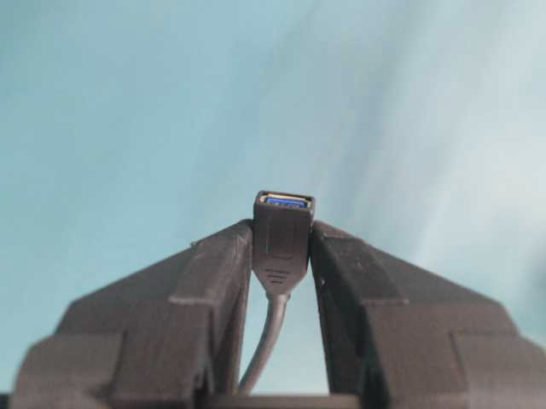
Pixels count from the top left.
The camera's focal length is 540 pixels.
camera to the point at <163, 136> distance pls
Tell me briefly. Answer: The distance from the camera to the point at <163, 136> is 32.9 cm.
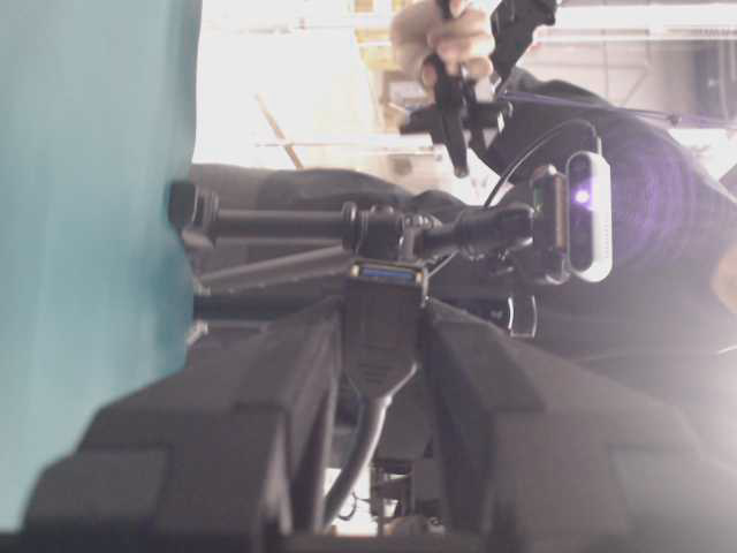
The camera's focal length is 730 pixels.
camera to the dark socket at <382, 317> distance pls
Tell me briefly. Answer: The distance from the camera to the dark socket at <382, 317> is 15.7 cm.
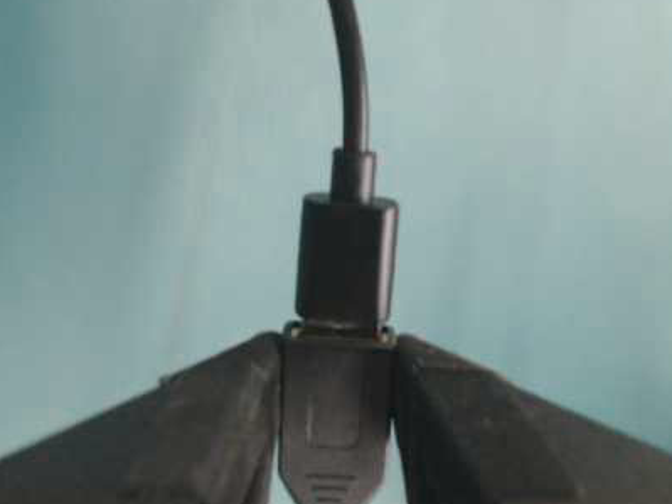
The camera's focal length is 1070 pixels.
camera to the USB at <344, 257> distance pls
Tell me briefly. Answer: The distance from the camera to the USB at <344, 257> is 15.7 cm.
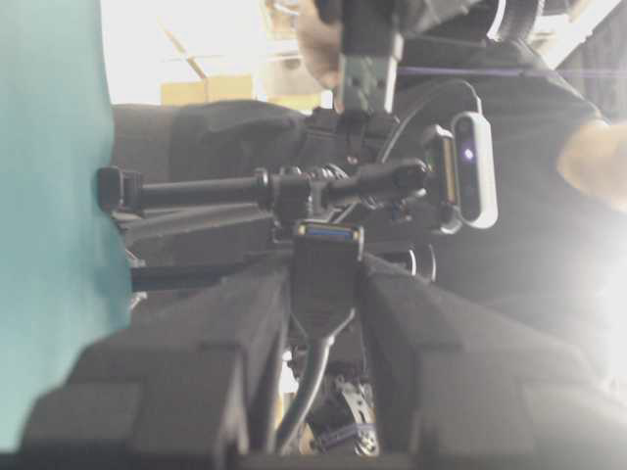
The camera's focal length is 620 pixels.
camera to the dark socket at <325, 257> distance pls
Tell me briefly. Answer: The distance from the camera to the dark socket at <325, 257> is 15.7 cm.
